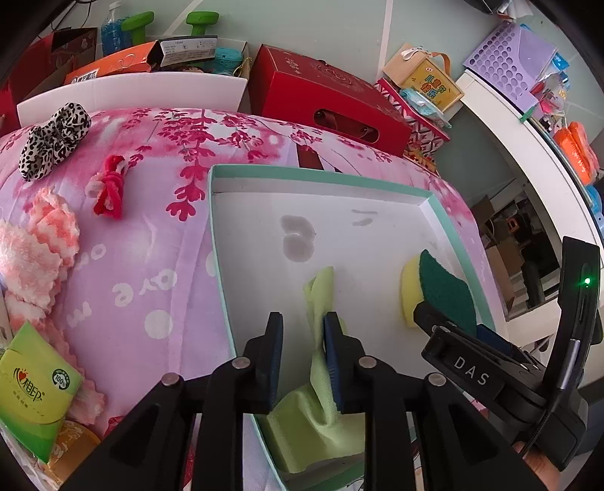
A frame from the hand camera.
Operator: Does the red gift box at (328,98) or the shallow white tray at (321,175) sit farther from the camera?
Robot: The red gift box
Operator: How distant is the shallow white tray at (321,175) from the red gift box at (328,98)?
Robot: 24.0 centimeters
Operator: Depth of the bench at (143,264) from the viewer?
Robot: 13.3 centimeters
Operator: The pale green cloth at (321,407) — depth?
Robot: 10.6 centimeters
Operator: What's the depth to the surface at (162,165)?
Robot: 17.1 centimeters
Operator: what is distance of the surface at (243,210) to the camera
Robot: 18.4 centimeters
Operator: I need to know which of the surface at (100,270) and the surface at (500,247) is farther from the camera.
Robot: The surface at (500,247)
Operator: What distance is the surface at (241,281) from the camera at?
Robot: 15.7 centimeters
